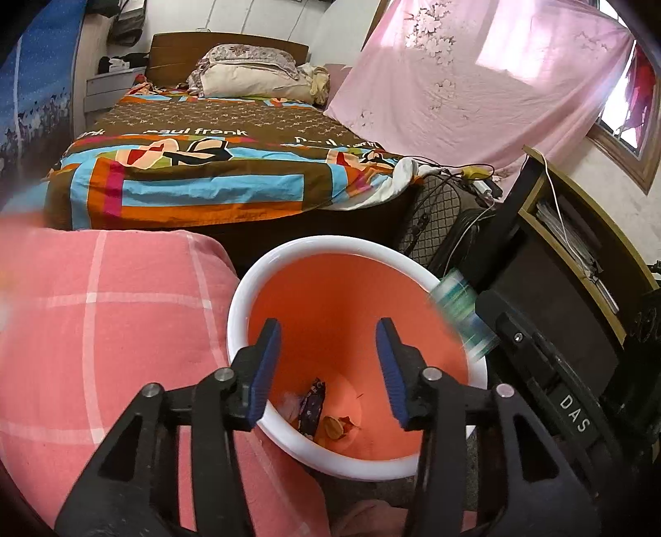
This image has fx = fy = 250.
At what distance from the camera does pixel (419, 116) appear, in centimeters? approximately 99.6 cm
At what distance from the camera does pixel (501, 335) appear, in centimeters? approximately 11.1 cm
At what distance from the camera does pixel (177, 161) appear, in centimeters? approximately 44.8 cm
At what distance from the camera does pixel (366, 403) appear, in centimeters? approximately 40.1 cm
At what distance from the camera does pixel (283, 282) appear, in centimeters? approximately 27.1 cm
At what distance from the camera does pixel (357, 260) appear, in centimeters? approximately 32.5 cm
